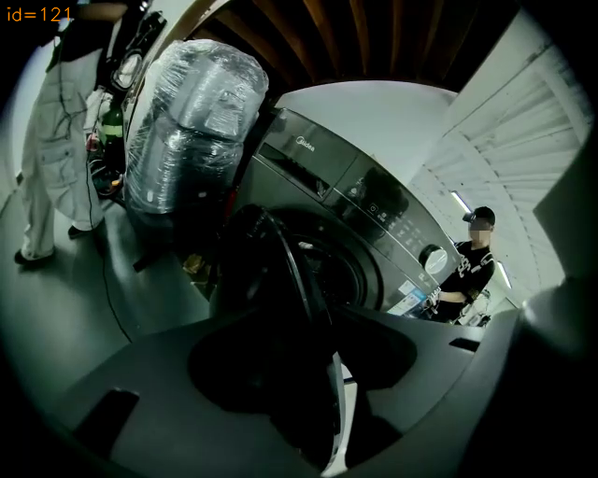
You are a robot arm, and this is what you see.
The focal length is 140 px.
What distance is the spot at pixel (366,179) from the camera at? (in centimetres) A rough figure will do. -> 24
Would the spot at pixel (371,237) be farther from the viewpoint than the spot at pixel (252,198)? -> No
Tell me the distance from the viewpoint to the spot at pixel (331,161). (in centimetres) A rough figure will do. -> 25
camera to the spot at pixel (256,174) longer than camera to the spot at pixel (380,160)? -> No
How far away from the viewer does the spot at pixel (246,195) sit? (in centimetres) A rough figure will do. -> 33
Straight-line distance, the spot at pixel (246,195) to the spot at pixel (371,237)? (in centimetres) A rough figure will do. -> 31
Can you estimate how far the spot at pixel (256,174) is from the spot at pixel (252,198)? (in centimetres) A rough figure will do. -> 6
